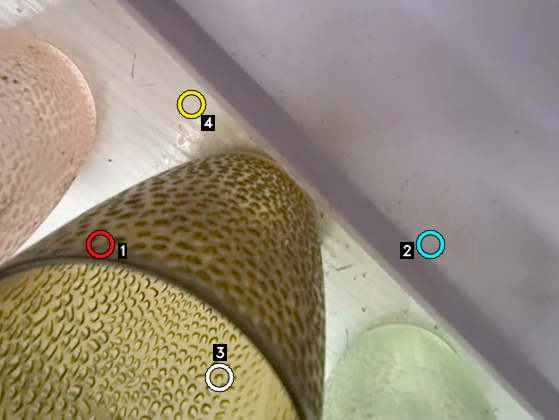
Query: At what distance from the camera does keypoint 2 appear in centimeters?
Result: It's 18.1 centimeters away.
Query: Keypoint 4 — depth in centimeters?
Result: The camera is 18.2 centimeters from keypoint 4.
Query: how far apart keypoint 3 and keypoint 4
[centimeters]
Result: Around 8.0 centimeters.
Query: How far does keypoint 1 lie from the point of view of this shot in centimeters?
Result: That's 10.0 centimeters.
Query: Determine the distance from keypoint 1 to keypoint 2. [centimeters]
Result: Straight line: 11.5 centimeters.
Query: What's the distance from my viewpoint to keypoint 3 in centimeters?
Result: The depth is 16.8 centimeters.
